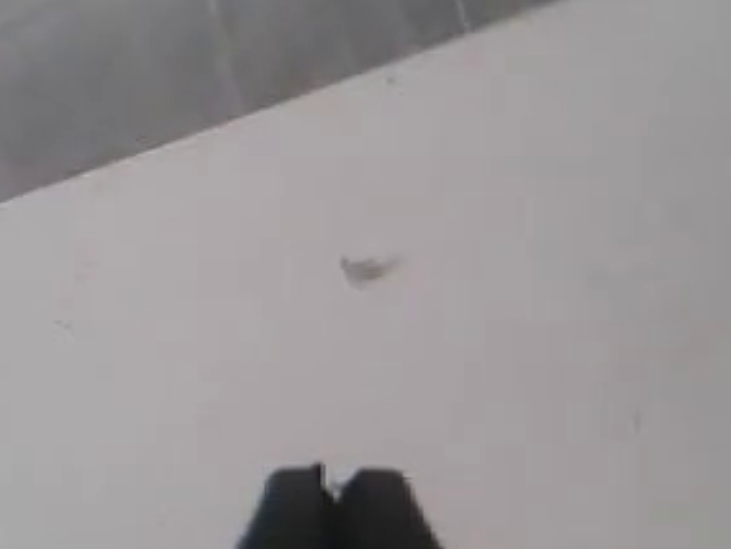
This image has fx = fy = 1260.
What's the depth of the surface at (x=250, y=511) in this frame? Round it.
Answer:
40 centimetres
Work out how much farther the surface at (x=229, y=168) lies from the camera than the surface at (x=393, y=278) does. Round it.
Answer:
10 centimetres
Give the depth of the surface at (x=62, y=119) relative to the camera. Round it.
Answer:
65 centimetres
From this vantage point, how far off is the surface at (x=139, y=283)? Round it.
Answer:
52 centimetres
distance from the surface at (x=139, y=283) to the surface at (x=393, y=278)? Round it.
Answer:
12 centimetres
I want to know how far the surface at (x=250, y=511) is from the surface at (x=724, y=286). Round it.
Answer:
16 centimetres
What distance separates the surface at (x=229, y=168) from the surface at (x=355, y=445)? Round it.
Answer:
20 centimetres
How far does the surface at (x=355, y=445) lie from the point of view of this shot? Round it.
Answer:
41 centimetres
